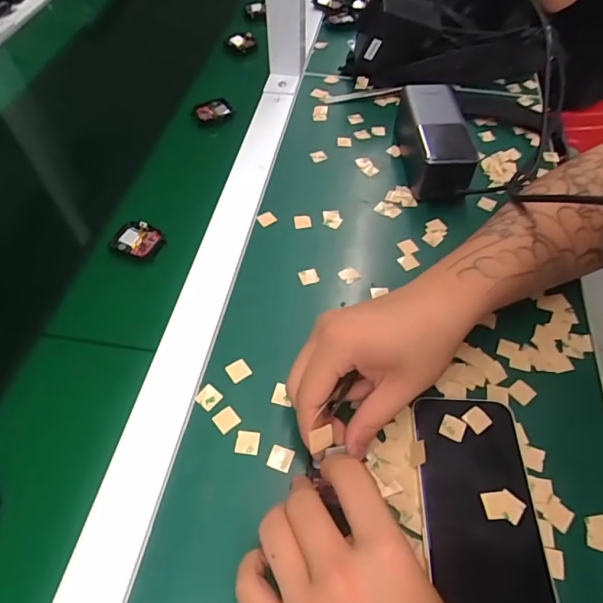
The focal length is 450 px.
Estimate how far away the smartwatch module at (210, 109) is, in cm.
53.8
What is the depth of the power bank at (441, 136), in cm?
47.0
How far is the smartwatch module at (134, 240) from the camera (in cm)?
41.8
